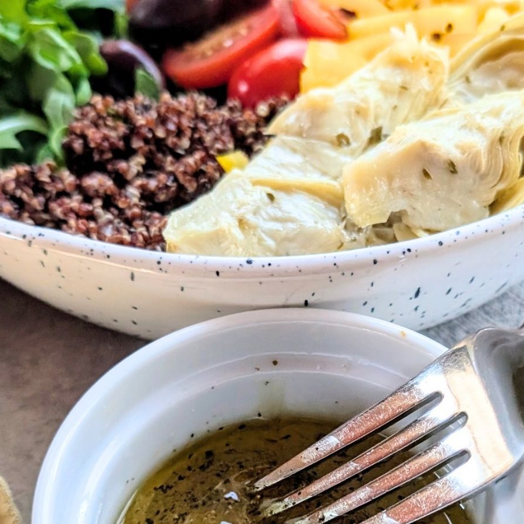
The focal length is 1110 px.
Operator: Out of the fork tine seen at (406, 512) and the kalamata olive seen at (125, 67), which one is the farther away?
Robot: kalamata olive
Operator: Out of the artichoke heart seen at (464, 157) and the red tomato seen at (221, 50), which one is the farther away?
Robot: red tomato
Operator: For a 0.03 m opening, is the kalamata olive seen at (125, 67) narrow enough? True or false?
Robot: true
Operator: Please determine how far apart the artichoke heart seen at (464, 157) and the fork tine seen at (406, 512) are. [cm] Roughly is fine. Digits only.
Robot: 8
